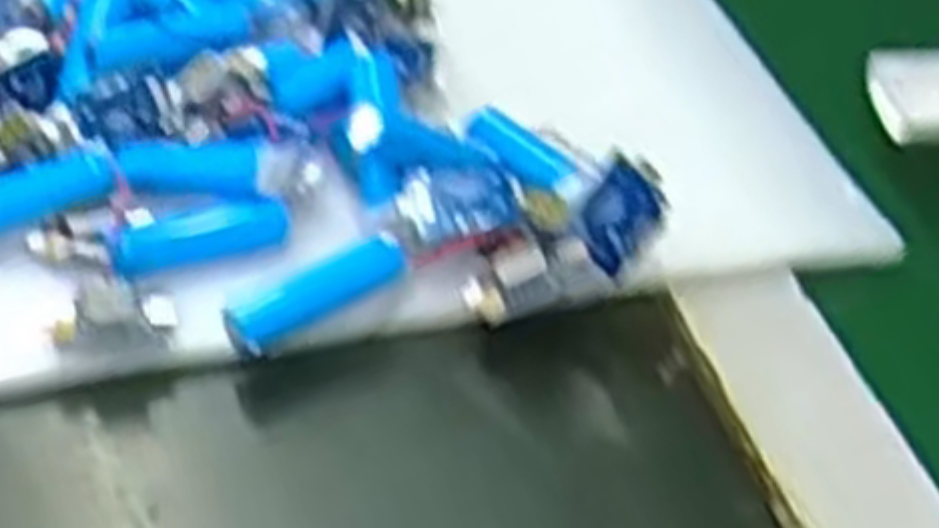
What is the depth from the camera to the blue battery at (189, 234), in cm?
42.1
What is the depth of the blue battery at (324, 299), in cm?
40.1
